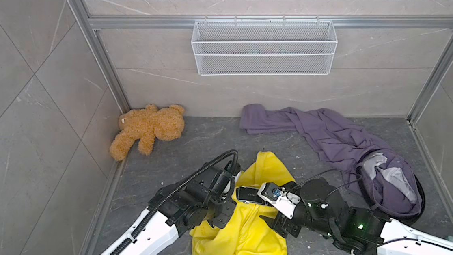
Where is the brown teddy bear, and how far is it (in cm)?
(144, 125), 107.6 cm
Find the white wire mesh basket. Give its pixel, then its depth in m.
(217, 52), 0.953 m
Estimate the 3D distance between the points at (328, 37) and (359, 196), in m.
0.531
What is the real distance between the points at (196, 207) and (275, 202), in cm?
17.3
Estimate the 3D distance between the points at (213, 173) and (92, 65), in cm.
72.9
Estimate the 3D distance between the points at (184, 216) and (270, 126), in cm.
73.3
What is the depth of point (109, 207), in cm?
99.3
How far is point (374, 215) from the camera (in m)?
0.554
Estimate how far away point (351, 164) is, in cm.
102.7
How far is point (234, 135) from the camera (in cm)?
117.2
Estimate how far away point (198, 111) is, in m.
1.239
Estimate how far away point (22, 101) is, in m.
0.702
